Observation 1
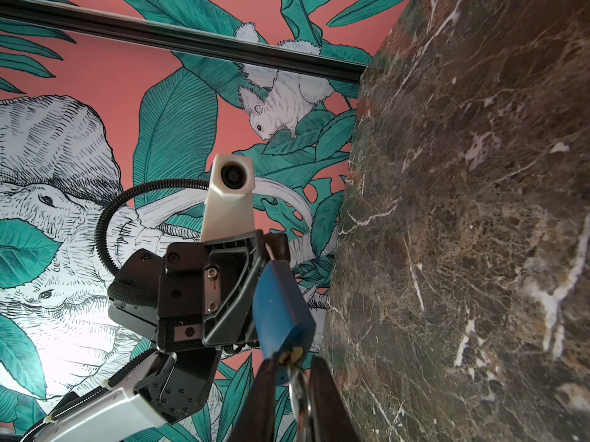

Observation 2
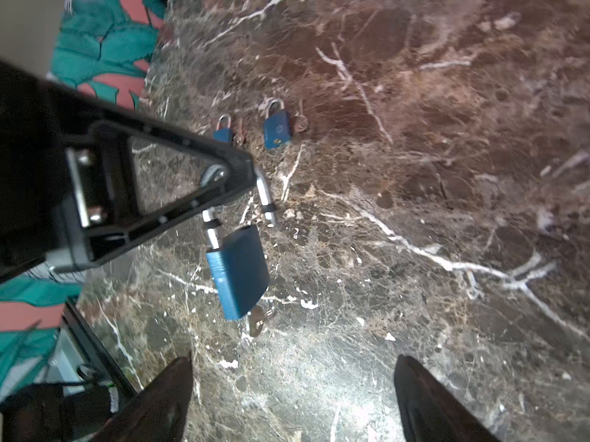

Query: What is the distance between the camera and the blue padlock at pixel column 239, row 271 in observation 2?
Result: I'd estimate 13.6 cm.
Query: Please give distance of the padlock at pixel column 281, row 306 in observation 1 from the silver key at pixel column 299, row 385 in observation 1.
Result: 2.6 cm
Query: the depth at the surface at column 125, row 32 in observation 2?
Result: I'd estimate 57.9 cm.
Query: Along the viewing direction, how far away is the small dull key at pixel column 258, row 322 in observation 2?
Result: 29.7 cm.
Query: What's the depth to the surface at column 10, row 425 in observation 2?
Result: Roughly 28.8 cm from the viewpoint.
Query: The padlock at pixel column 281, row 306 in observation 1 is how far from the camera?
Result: It's about 9.2 cm away.
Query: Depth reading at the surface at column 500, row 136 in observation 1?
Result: It's about 18.6 cm away.
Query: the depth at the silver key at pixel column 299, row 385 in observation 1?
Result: Close to 8.4 cm.
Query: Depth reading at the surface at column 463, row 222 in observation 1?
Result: Roughly 20.9 cm from the viewpoint.
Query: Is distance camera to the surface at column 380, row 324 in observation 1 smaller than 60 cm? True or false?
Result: True.
